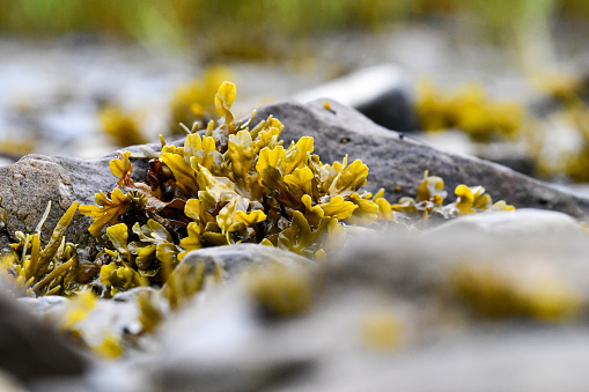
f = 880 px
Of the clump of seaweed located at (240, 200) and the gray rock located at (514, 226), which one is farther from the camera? the clump of seaweed
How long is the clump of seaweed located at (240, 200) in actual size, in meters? 0.265 m
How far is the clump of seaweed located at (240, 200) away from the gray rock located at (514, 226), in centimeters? 16.4 cm
